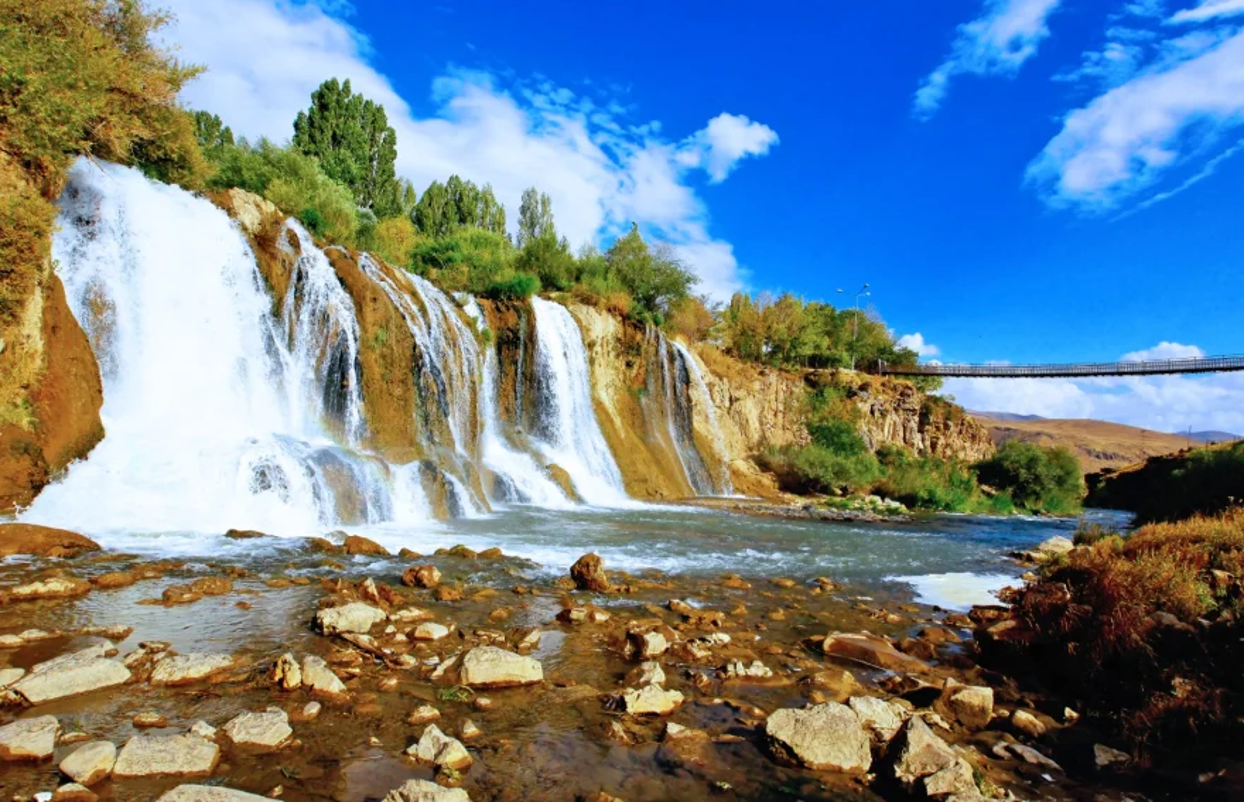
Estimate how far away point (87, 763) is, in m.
3.54
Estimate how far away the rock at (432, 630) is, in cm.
634.8
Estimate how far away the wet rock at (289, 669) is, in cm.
498.0
